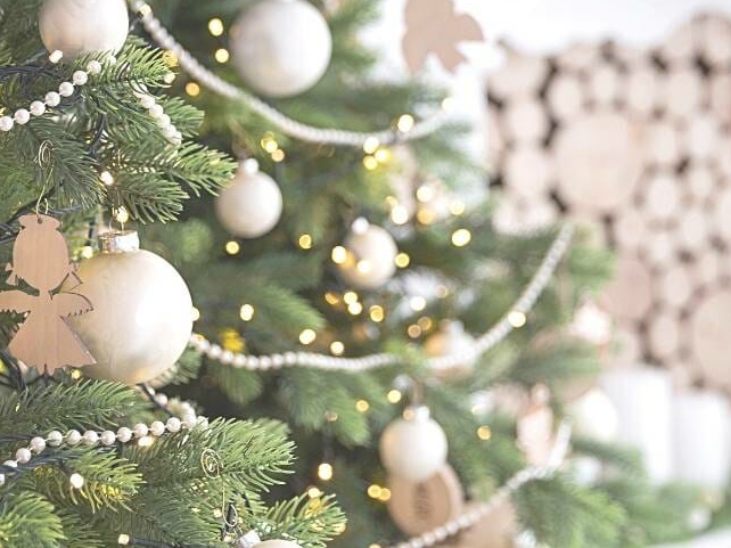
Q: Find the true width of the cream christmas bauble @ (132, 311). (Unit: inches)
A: roughly 3.4 inches
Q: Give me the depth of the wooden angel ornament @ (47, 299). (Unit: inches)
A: roughly 46.7 inches
